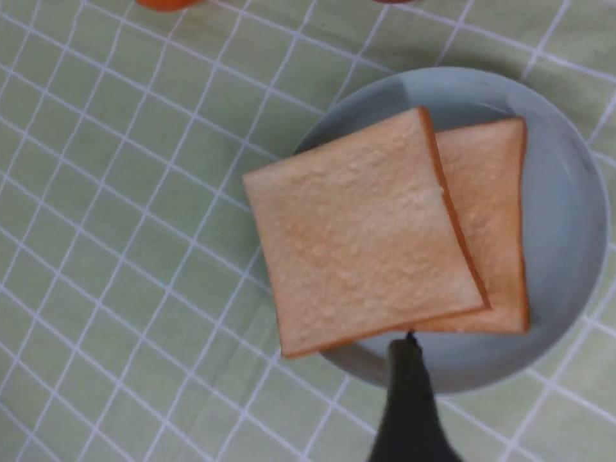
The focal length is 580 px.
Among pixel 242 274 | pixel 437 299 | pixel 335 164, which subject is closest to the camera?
pixel 437 299

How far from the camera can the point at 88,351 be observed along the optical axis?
434 mm

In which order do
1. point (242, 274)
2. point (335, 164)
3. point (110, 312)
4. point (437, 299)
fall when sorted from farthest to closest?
1. point (110, 312)
2. point (242, 274)
3. point (335, 164)
4. point (437, 299)

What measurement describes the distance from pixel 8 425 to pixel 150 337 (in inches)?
6.02

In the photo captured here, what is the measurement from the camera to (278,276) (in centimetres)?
33.9

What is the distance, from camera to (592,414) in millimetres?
301

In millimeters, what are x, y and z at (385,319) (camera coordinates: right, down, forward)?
(42, 47, 312)

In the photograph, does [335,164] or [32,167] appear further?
[32,167]

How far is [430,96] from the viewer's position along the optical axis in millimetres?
340

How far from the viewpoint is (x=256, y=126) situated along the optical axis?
397mm

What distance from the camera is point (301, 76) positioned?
0.387 meters

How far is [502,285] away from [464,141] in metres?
0.080

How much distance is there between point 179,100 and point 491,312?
0.866 feet

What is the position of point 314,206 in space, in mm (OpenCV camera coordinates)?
(4, -14, 335)

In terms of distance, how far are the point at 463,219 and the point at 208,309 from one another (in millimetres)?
183

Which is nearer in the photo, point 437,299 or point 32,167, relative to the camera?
point 437,299

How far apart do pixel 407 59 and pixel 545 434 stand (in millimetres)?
227

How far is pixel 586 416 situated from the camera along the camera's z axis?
0.302 meters

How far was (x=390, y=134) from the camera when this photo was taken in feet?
1.052

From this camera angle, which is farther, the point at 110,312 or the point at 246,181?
the point at 110,312

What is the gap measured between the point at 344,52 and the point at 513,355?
210mm

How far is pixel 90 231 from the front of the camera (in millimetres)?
447

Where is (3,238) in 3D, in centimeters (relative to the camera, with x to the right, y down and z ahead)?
(-25.3, 0.6, 48.4)
